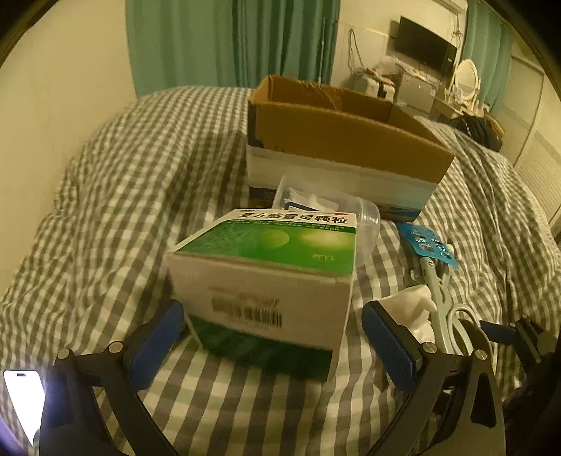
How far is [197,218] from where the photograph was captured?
0.210 metres

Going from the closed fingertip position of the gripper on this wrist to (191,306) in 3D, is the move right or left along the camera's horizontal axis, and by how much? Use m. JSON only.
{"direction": "left", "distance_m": 0.042}

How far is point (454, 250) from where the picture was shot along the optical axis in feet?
0.747

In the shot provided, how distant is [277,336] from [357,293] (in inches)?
3.76

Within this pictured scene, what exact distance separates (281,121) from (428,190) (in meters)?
0.181

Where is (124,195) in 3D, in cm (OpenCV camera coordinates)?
(-16.4, -5.0, 19.6)

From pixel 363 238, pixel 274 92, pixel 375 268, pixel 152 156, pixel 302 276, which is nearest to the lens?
pixel 302 276

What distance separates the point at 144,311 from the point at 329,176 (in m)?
0.199

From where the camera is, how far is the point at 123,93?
0.401 m

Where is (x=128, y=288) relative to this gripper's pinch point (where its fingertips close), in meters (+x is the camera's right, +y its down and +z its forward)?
(-0.113, 0.003, 0.010)

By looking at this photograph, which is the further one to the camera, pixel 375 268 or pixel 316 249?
pixel 375 268

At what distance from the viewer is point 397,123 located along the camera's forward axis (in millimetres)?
265

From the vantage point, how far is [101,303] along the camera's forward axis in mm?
125

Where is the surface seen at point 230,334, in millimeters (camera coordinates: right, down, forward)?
(-22, 50, 106)

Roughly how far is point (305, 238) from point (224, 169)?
20.1 centimetres

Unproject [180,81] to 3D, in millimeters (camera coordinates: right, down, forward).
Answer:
(-441, -762, 759)

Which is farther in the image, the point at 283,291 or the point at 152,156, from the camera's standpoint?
the point at 152,156

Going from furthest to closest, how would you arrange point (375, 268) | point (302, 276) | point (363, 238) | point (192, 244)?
point (375, 268) > point (363, 238) > point (192, 244) > point (302, 276)

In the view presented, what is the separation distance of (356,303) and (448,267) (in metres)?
0.128

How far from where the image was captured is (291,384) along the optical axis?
10.4cm

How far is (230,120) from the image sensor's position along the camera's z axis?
373 mm

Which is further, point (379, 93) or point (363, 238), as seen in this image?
point (379, 93)

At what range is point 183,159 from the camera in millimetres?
279

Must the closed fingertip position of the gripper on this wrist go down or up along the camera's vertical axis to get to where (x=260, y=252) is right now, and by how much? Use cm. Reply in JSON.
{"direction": "up", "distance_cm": 3.0}

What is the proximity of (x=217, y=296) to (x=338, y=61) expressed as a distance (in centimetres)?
228.6

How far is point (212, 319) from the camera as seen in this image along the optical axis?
10.5 cm

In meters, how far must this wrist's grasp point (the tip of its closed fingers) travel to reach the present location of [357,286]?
0.084
